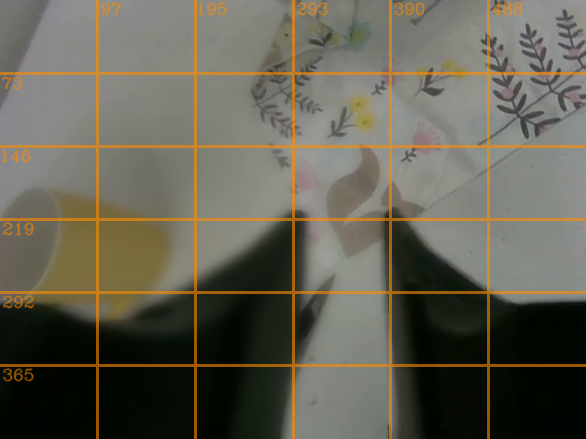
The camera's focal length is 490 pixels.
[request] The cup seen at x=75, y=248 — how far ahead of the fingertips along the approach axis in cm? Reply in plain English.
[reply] Looks like 7.9 cm.
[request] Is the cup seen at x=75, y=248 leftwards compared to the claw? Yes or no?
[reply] yes
